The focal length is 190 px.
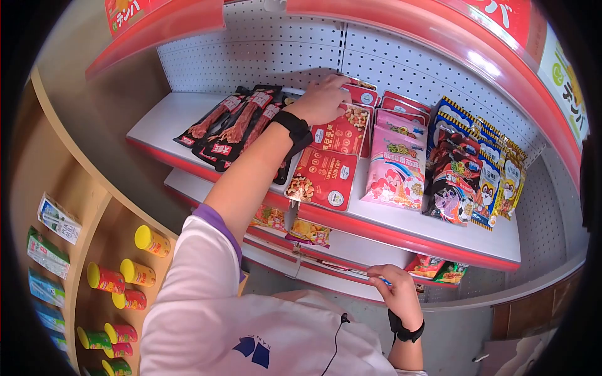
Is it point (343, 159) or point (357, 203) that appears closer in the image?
point (357, 203)

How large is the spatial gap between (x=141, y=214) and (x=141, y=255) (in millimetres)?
233

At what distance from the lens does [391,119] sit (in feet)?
1.27

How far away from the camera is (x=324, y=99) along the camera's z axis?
0.983 ft

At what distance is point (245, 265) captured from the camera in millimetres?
1289

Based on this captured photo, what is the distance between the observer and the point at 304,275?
111.6cm

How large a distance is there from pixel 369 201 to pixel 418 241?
130mm

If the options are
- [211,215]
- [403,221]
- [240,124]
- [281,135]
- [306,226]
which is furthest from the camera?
[306,226]

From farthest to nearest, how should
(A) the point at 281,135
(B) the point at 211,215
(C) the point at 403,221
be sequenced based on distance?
(C) the point at 403,221
(A) the point at 281,135
(B) the point at 211,215

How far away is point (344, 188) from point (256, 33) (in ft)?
1.40

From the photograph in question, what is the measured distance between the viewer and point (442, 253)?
0.30 meters

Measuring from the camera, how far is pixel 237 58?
1.431 ft

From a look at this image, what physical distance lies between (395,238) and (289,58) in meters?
0.47

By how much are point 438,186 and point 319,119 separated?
265 mm

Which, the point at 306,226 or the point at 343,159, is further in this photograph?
the point at 306,226

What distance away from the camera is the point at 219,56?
1.456 ft

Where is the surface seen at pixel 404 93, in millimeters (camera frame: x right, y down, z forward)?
(241, -212, 368)

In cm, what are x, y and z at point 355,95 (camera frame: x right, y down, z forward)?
(12.7, -20.8, 40.3)

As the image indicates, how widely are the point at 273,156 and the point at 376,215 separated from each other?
207mm

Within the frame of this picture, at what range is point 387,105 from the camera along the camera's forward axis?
1.325ft

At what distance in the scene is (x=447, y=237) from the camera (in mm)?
291

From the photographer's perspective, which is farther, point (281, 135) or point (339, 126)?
point (339, 126)

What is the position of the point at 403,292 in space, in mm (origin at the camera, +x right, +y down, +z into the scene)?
(176, 187, 258)
